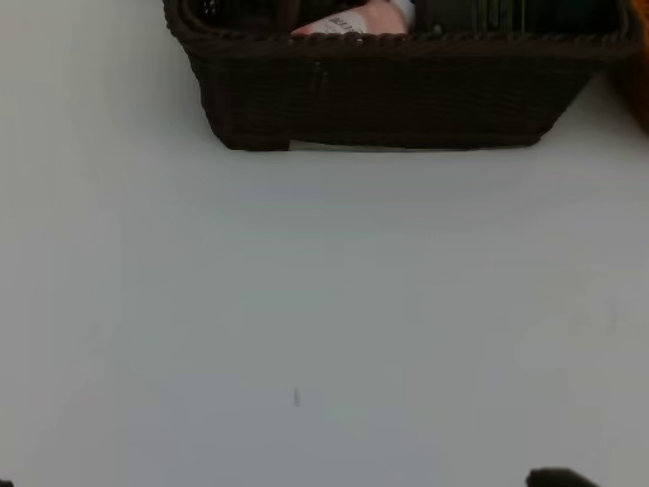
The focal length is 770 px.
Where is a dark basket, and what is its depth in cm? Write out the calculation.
Location: (395, 94)
Edges: (194, 75), (593, 75)
Size in the image = 593 - 194 = 399 px
True size ≈ 24.3 cm
Distance = focal length × true size / size in the image = 770 × 24.3 / 399 = 46.9 cm
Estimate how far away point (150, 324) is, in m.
0.442
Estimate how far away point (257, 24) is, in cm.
54.2
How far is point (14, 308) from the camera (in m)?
0.444
